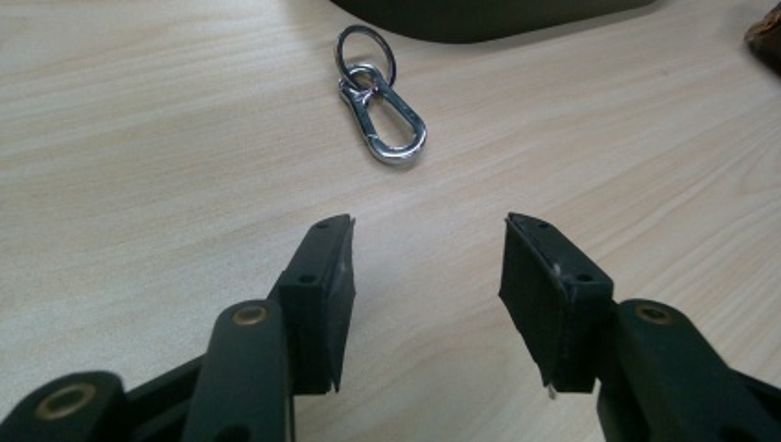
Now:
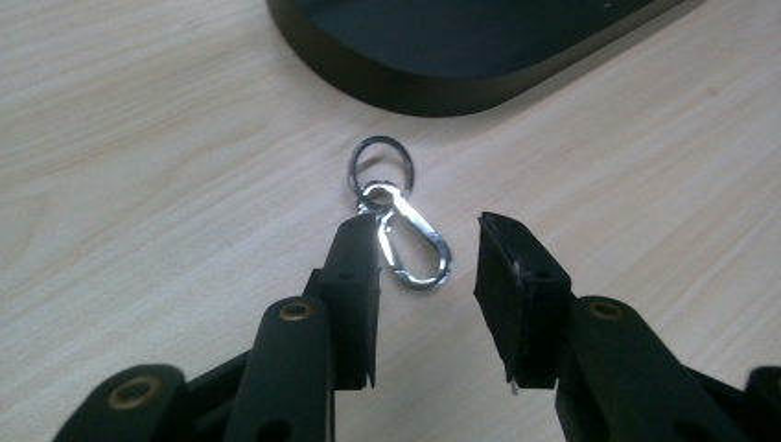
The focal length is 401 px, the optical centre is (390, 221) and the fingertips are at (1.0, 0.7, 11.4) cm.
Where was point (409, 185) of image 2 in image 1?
[390, 79]
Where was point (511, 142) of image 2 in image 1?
[487, 71]
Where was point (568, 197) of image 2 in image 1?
[538, 122]
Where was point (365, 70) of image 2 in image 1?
out of view
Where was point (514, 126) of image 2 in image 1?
[491, 60]
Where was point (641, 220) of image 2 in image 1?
[605, 153]
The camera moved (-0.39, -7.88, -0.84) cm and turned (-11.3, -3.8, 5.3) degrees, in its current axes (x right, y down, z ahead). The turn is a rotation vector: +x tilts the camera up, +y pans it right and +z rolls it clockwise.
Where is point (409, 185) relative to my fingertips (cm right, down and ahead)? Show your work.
In image 1: (390, 79)
Lens distortion: small
Without the rotation = (390, 79) rotated by (11.3, 3.8, -5.3) degrees = (400, -19)
Parallax in y = -19 − 185 = -204 px
Pixels from centre = -19 − 221 = -240 px
Depth = (focal length × move down − pixels from centre × move ahead) / parallax = (401 × (-7.88) − (-240) × (-0.84)) / (-204) = (-3159.88 − 201.6) / (-204) = -3361.48 / (-204) = 16.5 cm
Right of the camera = (x − centre x) × depth / focal length = (409 − 390) × 16.5 / 401 = 0.8 cm
Down from the camera = (y − centre y) × depth / focal length = (185 − 221) × 16.5 / 401 = -1.5 cm
From the fingertips = (right, down, depth) − fingertips = (0.8, -1.5, 16.5) − (1.0, 0.7, 11.4) = (-0.2, -2.2, 5.1) cm
Is that point where the fingertips would close? no
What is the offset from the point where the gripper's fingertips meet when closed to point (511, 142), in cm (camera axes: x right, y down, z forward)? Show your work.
In image 1: (487, 71)
Lens distortion: small
Without the rotation = (487, 71) rotated by (11.3, 3.8, -5.3) degrees = (507, -43)
Parallax in y = -43 − 142 = -185 px
Pixels from centre = -43 − 221 = -264 px
Depth = (focal length × move down − pixels from centre × move ahead) / parallax = (401 × (-7.88) − (-264) × (-0.84)) / (-185) = (-3159.88 − 221.76) / (-185) = -3381.64 / (-185) = 18.3 cm
Right of the camera = (x − centre x) × depth / focal length = (511 − 390) × 18.3 / 401 = 5.5 cm
Down from the camera = (y − centre y) × depth / focal length = (142 − 221) × 18.3 / 401 = -3.6 cm
From the fingertips = (right, down, depth) − fingertips = (5.5, -3.6, 18.3) − (1.0, 0.7, 11.4) = (4.5, -4.3, 6.9) cm
Is that point where the fingertips would close? no
